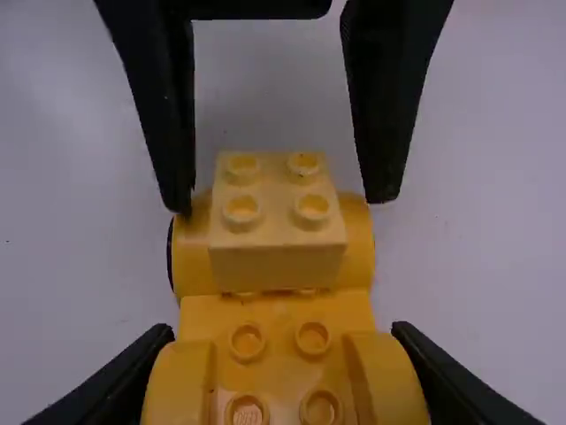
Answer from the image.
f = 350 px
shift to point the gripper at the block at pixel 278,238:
left 0.2 centimeters, then up 3.3 centimeters
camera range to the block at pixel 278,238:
8.0 centimeters
